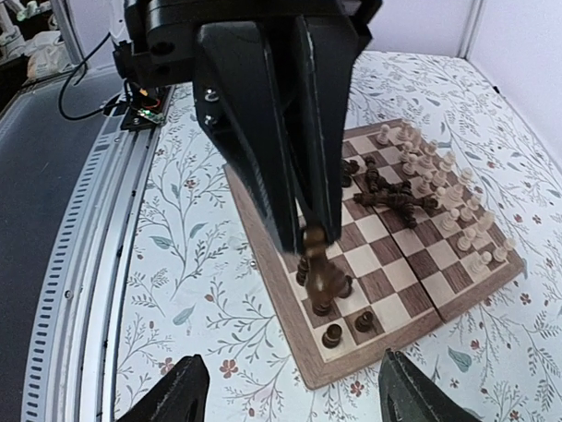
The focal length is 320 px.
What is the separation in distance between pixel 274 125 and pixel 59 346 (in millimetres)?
361

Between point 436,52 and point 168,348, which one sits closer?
point 168,348

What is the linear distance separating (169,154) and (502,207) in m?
0.500

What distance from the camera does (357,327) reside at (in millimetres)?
267

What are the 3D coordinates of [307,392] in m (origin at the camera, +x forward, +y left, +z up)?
(0.258, -0.024, -0.168)

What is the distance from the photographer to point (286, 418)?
0.800 ft

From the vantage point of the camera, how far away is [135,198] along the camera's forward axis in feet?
1.329

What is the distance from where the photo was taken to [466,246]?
30.7cm

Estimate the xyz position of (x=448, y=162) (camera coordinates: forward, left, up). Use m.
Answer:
(0.334, -0.199, 0.058)

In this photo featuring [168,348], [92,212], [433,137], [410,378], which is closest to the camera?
[410,378]

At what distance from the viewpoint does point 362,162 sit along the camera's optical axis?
1.298 feet

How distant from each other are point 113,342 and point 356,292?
262mm

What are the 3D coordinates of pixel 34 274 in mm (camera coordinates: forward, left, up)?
(329, 333, -86)

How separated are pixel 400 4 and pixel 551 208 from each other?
1.872ft

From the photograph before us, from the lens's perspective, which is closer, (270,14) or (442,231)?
(270,14)

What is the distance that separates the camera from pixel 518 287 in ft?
0.994

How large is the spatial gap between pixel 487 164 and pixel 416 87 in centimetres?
22.6

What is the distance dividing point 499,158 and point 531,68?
268mm

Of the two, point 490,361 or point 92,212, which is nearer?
point 490,361

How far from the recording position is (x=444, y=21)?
64.0 cm

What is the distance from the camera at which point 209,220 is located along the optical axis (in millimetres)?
378

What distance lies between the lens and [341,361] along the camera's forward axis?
0.252 metres

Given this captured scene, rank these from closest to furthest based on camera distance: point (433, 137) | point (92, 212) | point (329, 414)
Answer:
point (329, 414)
point (92, 212)
point (433, 137)
